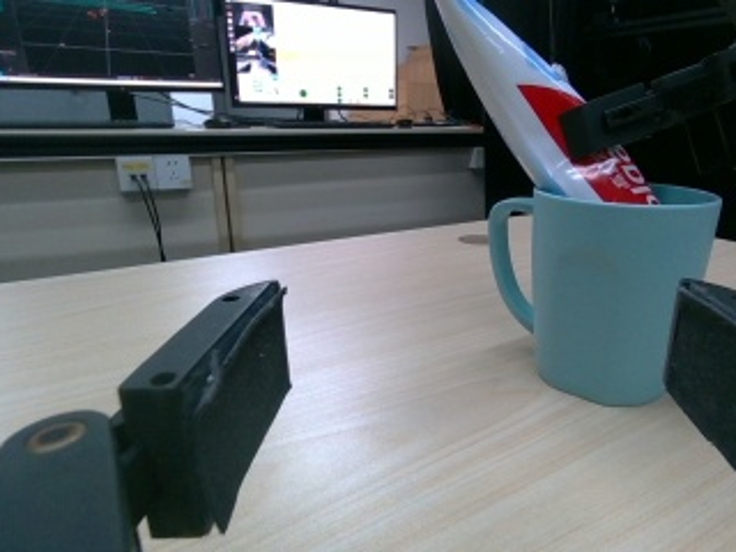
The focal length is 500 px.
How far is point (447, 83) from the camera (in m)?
2.030
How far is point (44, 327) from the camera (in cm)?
32.7
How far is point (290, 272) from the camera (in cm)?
44.8
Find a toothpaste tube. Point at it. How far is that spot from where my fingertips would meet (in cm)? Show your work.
Where the fingertips would meet: at (470, 309), depth ≈ 11.4 cm
Toothpaste tube: at (527, 95), depth ≈ 24.4 cm
Forward = object depth - fingertip depth = 24.4 - 11.4 = 13.0 cm
Right of the fingertips ≈ 3.9 cm
Down from the fingertips ≈ -9.6 cm
Total distance = √(forward² + right² + down²) = √(13.0² + 3.9² + (-9.6)²) = 16.6 cm
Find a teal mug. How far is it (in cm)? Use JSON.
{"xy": [615, 249], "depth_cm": 21.6}
